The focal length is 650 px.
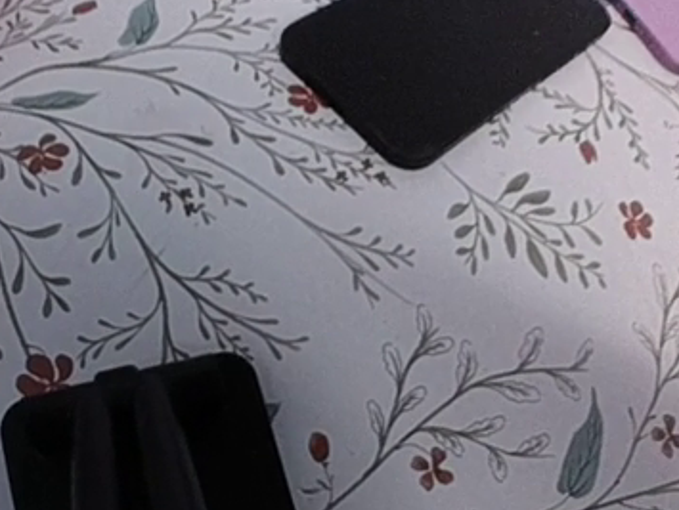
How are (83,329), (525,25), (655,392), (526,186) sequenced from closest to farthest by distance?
(83,329) → (655,392) → (526,186) → (525,25)

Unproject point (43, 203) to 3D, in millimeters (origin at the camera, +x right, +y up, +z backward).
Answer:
(-90, 17, -185)

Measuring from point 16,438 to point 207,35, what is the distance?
0.153 metres

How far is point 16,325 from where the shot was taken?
16.8 cm

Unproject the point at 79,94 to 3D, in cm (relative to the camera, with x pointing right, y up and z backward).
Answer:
(-8.6, 5.6, -20.4)

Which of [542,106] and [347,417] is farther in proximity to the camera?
[542,106]

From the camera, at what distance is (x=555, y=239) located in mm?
217

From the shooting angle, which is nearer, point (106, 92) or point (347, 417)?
point (347, 417)

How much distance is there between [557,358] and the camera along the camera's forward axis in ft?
0.650

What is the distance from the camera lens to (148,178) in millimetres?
196

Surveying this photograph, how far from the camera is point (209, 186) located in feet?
0.651

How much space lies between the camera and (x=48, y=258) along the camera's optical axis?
0.178 meters

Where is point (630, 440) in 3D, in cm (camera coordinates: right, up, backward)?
(9.5, -5.7, -19.2)

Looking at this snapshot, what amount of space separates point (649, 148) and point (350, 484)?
0.181 meters

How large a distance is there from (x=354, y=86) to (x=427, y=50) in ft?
0.120

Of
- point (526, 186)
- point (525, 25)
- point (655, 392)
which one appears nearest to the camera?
point (655, 392)

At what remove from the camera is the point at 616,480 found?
0.607 ft

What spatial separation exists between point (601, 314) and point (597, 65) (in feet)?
0.381

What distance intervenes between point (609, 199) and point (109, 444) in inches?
7.54

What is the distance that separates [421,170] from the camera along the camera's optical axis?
21.7 cm

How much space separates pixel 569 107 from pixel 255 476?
0.602 feet

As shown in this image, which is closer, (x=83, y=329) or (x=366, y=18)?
(x=83, y=329)

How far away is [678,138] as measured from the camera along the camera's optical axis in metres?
0.254
